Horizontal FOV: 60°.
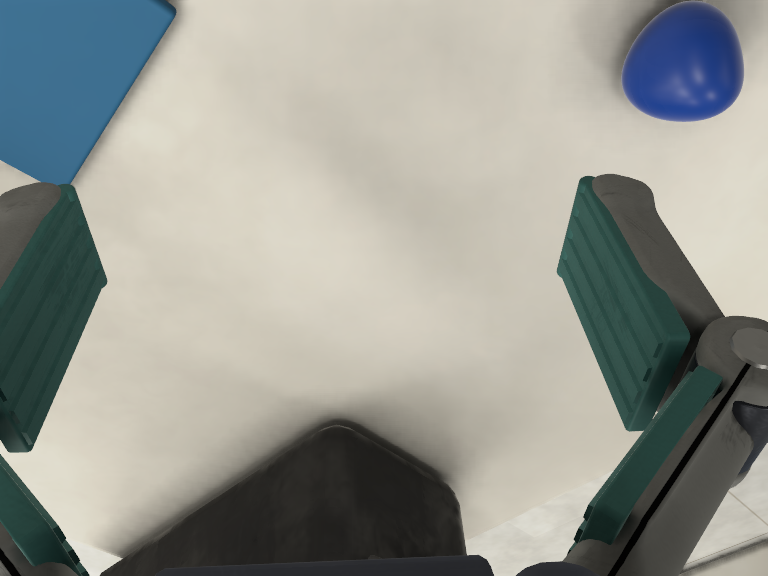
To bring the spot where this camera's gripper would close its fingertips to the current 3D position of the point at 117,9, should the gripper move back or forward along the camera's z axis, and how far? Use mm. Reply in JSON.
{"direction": "forward", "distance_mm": 197}

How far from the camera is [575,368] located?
54.6 cm

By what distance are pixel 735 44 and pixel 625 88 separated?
0.05m

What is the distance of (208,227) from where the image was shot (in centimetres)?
43.6

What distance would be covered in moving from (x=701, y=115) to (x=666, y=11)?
5.5 cm

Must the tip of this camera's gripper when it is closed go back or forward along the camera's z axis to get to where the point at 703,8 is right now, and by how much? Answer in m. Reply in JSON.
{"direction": "forward", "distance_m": 0.188}

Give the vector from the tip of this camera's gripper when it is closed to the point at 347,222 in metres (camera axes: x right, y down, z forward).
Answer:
(-0.014, -0.031, 0.302)

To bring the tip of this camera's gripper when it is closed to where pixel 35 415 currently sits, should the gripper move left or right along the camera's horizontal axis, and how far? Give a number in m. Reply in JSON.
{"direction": "left", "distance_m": 0.047}

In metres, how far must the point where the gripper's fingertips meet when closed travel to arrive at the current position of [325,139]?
0.27

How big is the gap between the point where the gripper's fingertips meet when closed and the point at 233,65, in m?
0.26

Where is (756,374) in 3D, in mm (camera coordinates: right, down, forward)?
(51, 12, 91)

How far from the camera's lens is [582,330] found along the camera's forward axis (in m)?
0.52

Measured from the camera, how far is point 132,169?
0.41 m

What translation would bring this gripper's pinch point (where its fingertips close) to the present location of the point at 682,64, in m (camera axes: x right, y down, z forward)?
(0.156, -0.097, 0.187)

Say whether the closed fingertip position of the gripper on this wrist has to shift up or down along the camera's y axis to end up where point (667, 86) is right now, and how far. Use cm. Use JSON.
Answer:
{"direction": "up", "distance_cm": 8.8}

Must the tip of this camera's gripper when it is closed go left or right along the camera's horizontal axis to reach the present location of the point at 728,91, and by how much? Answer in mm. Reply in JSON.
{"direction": "right", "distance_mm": 181}

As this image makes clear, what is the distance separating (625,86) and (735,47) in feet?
0.17

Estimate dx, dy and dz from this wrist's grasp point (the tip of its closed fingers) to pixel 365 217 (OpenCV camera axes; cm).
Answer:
(-0.2, -3.4, 30.0)

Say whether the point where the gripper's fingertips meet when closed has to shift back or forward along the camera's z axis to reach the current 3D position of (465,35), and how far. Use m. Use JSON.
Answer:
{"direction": "forward", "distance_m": 0.223}

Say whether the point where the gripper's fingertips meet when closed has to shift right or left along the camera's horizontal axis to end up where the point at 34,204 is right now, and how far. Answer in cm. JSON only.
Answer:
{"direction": "left", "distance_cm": 5.2}
